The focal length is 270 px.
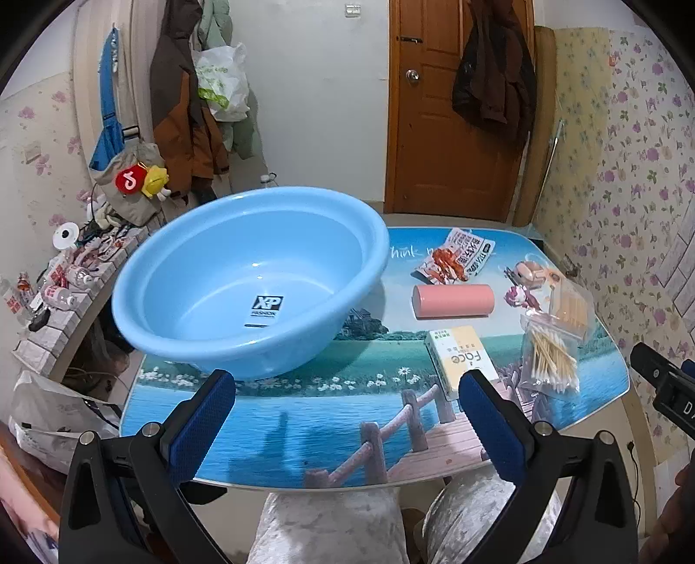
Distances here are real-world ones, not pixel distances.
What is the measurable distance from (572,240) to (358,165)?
4.456 feet

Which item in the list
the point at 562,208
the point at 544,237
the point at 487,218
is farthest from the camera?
the point at 487,218

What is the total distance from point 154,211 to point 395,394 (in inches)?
42.65

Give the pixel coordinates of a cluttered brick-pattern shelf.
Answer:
(64, 318)

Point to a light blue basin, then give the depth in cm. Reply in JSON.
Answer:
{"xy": [256, 278], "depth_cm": 33.1}

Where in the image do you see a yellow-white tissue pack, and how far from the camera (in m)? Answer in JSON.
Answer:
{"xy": [463, 360], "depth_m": 0.210}

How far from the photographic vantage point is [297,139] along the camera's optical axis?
1384 millimetres

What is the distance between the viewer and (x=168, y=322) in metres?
0.24

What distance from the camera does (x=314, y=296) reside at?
11.86 inches

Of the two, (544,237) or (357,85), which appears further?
(544,237)

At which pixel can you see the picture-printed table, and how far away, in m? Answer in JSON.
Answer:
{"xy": [304, 417], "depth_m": 0.200}

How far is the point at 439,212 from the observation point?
5.530ft

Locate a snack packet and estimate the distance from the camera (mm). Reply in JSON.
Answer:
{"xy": [456, 256], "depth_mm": 360}

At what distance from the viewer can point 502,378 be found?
218mm

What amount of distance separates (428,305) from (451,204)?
1631 mm

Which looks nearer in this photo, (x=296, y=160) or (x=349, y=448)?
(x=349, y=448)

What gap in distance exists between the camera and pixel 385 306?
29.7cm

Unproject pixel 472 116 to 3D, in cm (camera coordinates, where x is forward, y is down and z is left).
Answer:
(117.1, -103.6, -72.9)

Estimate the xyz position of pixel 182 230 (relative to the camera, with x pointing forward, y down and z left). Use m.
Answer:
(0.277, -0.078, 0.202)

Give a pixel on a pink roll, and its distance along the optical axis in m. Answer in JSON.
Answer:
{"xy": [454, 300], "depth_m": 0.265}

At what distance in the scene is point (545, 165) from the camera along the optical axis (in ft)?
3.70

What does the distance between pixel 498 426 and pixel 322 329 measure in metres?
0.12

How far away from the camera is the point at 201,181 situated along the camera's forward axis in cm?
94.1
